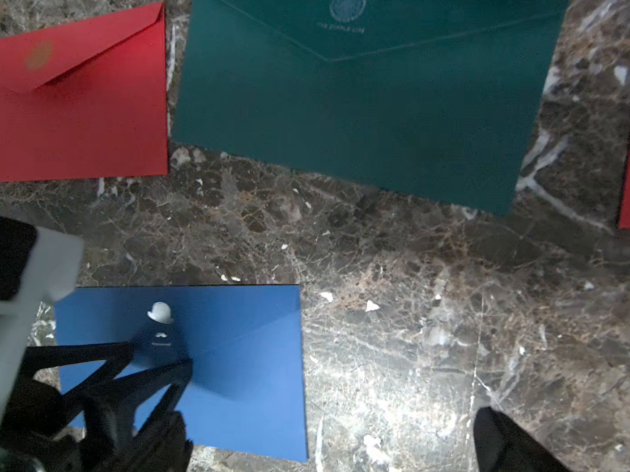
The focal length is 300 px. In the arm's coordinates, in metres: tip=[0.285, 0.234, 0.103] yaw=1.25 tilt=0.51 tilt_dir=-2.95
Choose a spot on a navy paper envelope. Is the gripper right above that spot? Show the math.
Navy paper envelope: at (237, 325)
Where the gripper would land: (372, 337)
Error right in the picture ≈ -0.093 m
Error up in the picture ≈ 0.000 m
Picture right, in the arm's axes = (cos(yaw), sin(yaw)) = (cos(1.25), sin(1.25)) = (0.315, 0.949)
Picture up, in the arm's axes = (-sin(yaw), cos(yaw)) = (-0.949, 0.315)
Move = error right * picture right + error up * picture up = -0.093 * (0.315, 0.949) + 0.000 * (-0.949, 0.315) = (-0.029, -0.088) m
New position = tip + move = (0.285, 0.234) + (-0.029, -0.088) = (0.256, 0.146) m
Distance to move = sqrt((-0.029)^2 + (-0.088)^2) = 0.093 m
Lined up (within 0.02 m)? 0.093 >= 0.02, so no
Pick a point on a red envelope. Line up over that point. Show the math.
Red envelope: at (64, 107)
Where the gripper would land: (372, 337)
Error right in the picture ≈ -0.243 m
Error up in the picture ≈ 0.151 m
Picture right, in the arm's axes = (cos(yaw), sin(yaw)) = (cos(1.25), sin(1.25)) = (0.315, 0.949)
Picture up, in the arm's axes = (-sin(yaw), cos(yaw)) = (-0.949, 0.315)
Move = error right * picture right + error up * picture up = -0.243 * (0.315, 0.949) + 0.151 * (-0.949, 0.315) = (-0.220, -0.183) m
New position = tip + move = (0.285, 0.234) + (-0.220, -0.183) = (0.065, 0.051) m
Distance to move = sqrt((-0.220)^2 + (-0.183)^2) = 0.286 m
Lined up already (within 0.02 m)? 0.286 >= 0.02, so no
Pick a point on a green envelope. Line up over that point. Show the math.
Green envelope: at (366, 79)
Where the gripper would land: (372, 337)
Error right in the picture ≈ -0.004 m
Error up in the picture ≈ 0.143 m
Picture right, in the arm's axes = (cos(yaw), sin(yaw)) = (cos(1.25), sin(1.25)) = (0.315, 0.949)
Picture up, in the arm's axes = (-sin(yaw), cos(yaw)) = (-0.949, 0.315)
Move = error right * picture right + error up * picture up = -0.004 * (0.315, 0.949) + 0.143 * (-0.949, 0.315) = (-0.137, 0.041) m
New position = tip + move = (0.285, 0.234) + (-0.137, 0.041) = (0.148, 0.275) m
Distance to move = sqrt((-0.137)^2 + 0.041^2) = 0.143 m
Lined up already (within 0.02 m)? 0.143 >= 0.02, so no
